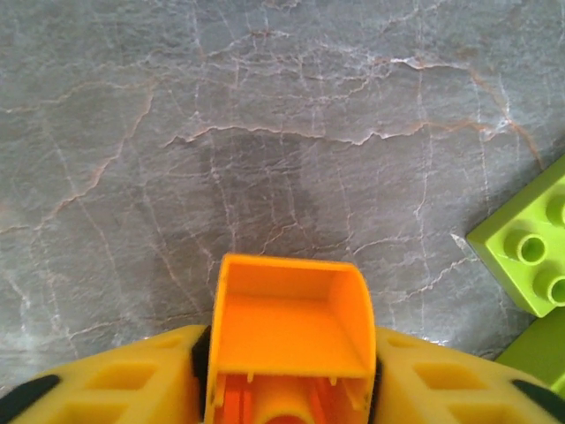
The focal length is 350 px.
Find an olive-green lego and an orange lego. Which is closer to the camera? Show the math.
Olive-green lego: pixel (518, 242), depth ≈ 9.7 cm
Orange lego: pixel (293, 346), depth ≈ 7.4 cm
Compare the depths: 7.4 < 9.7
Closer to the camera: orange lego
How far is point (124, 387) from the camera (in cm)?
7.0
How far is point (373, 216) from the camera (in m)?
0.106
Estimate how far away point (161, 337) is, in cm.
8.0
